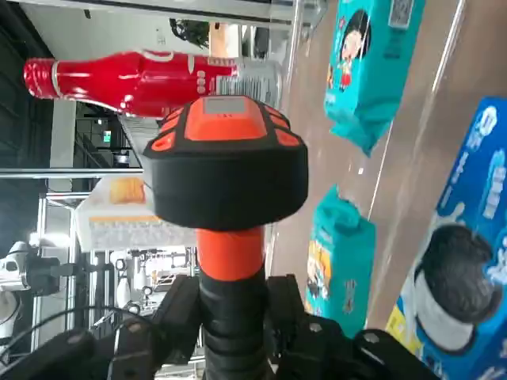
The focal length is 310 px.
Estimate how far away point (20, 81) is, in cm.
394.0
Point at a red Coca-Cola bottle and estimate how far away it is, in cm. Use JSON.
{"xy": [136, 83], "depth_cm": 22.2}
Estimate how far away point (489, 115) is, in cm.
14.4
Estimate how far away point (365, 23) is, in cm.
16.8
